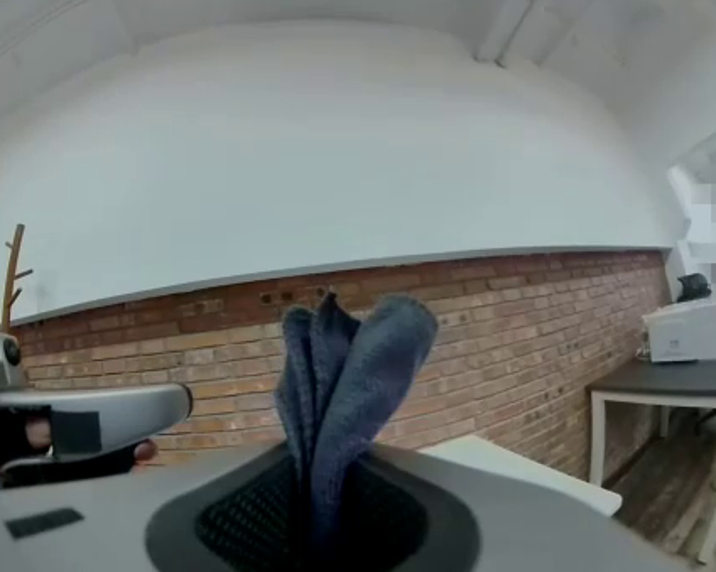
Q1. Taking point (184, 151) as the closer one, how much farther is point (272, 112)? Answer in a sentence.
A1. The distance from the camera to point (272, 112) exceeds that to point (184, 151) by 12.0 centimeters.

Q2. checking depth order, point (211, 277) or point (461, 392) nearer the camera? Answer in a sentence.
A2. Comparing point (211, 277) with point (461, 392), the nearer to the camera is point (211, 277).

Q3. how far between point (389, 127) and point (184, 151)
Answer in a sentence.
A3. A straight line from point (389, 127) to point (184, 151) would be 80.8 centimeters long.

